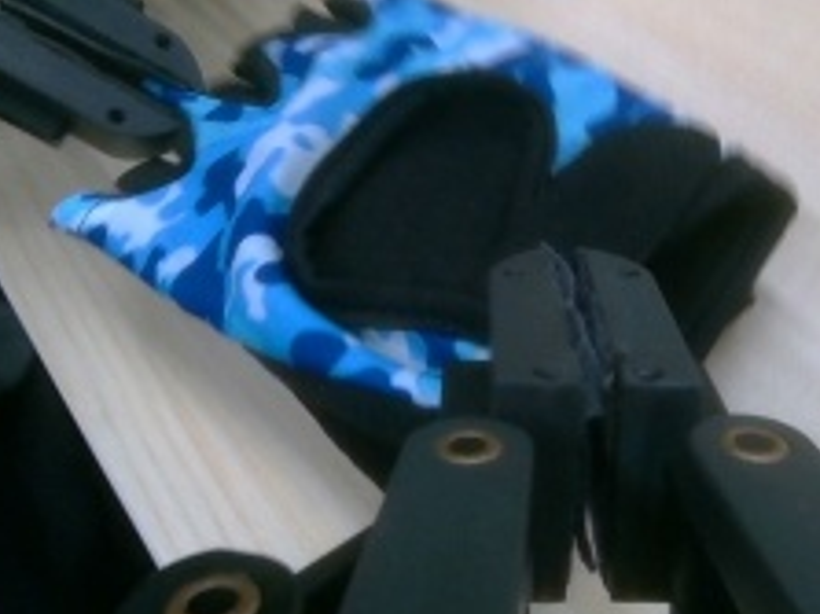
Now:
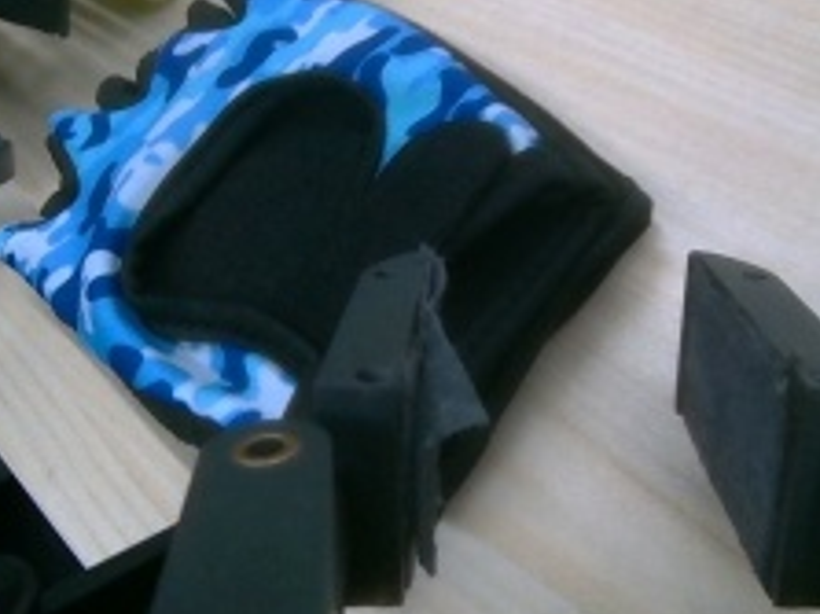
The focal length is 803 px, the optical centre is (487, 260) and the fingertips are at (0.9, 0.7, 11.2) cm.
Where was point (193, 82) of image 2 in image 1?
[323, 64]
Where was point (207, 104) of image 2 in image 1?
[351, 94]
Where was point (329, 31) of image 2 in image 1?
[469, 38]
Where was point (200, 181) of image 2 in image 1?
[354, 170]
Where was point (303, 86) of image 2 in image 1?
[458, 82]
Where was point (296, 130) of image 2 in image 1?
[449, 126]
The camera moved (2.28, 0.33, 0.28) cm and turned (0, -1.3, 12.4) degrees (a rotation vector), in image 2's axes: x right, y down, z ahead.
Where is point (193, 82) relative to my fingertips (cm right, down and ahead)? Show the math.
In image 1: (323, 64)
Lens distortion: small
Without the rotation = (323, 64) rotated by (0, 1.3, -12.4) degrees = (304, 103)
Parallax in x = 304 - 193 = 111 px
Pixels from centre = 304 - 487 = -183 px
Depth = (focal length · move right - pixels from centre · move ahead) / parallax = (803 · 2.28 - (-183) · 0.28) / 111 = (1830.84 - (-51.24)) / 111 = 1882.08 / 111 = 17.0 cm
Right of the camera = (x - centre x) · depth / focal length = (193 - 487) · 17.0 / 803 = -6.2 cm
Down from the camera = (y - centre y) · depth / focal length = (82 - 260) · 17.0 / 803 = -3.8 cm
From the fingertips = (right, down, depth) - fingertips = (-6.2, -3.8, 17.0) - (0.9, 0.7, 11.2) = (-7.1, -4.5, 5.8) cm
Would the fingertips close on that exact spot? no
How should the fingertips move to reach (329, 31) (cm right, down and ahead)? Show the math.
In image 1: (469, 38)
Lens distortion: small
Without the rotation = (469, 38) rotated by (0, 1.3, -12.4) degrees = (440, 45)
Parallax in x = 440 - 329 = 111 px
Pixels from centre = 440 - 487 = -47 px
Depth = (focal length · move right - pixels from centre · move ahead) / parallax = (803 · 2.28 - (-47) · 0.28) / 111 = (1830.84 - (-13.16)) / 111 = 1844 / 111 = 16.6 cm
Right of the camera = (x - centre x) · depth / focal length = (329 - 487) · 16.6 / 803 = -3.3 cm
Down from the camera = (y - centre y) · depth / focal length = (31 - 260) · 16.6 / 803 = -4.7 cm
From the fingertips = (right, down, depth) - fingertips = (-3.3, -4.7, 16.6) - (0.9, 0.7, 11.2) = (-4.2, -5.4, 5.4) cm
Would the fingertips close on that exact spot? no
